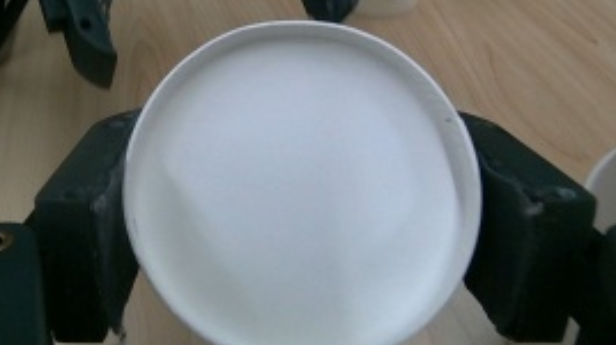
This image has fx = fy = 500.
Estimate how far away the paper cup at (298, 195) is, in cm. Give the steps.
Physical size ≈ 5.3 cm
Edge pixels: (125, 195), (479, 195)
Size in pixels = 479 − 125 = 354 px
Distance from the camera = focal length × physical size / size in pixels = 500 × 5.3 / 354 = 7.5 cm
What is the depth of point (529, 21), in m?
0.328
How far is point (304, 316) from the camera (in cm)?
7.3
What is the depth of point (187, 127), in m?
0.080
